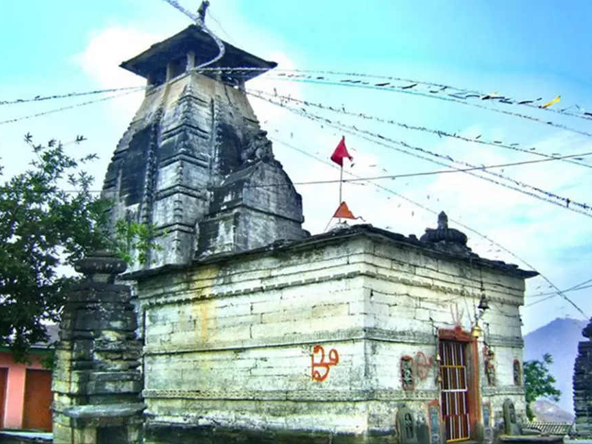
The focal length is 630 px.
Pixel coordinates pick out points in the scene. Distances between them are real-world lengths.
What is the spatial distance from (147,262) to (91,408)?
11006 mm

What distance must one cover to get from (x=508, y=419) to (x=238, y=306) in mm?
7803

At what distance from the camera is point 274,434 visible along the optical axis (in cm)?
1454

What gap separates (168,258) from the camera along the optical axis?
21.3 metres

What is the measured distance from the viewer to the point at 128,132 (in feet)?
85.7

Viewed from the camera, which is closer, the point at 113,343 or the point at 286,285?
the point at 113,343

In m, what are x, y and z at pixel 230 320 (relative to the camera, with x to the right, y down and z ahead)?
(-1.67, 2.49, 16.15)

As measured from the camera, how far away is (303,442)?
1392cm

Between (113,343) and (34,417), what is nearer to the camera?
(113,343)

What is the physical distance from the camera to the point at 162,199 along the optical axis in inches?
884

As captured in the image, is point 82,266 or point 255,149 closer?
point 82,266

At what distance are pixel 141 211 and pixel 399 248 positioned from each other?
37.6ft

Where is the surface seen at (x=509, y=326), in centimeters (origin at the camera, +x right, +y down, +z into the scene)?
(613, 301, 1816)

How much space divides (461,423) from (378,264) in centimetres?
497

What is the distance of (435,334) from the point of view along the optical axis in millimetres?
15219

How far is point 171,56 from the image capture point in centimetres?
2574

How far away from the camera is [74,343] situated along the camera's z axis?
459 inches

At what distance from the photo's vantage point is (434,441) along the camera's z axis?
47.1ft

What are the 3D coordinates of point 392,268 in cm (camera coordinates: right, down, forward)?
(221, 107, 1445)

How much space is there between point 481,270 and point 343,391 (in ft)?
19.8

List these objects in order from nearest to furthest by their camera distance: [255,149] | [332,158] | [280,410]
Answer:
[280,410]
[332,158]
[255,149]

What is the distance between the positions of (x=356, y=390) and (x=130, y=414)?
4610 millimetres

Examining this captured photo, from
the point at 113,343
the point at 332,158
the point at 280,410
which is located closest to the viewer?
the point at 113,343
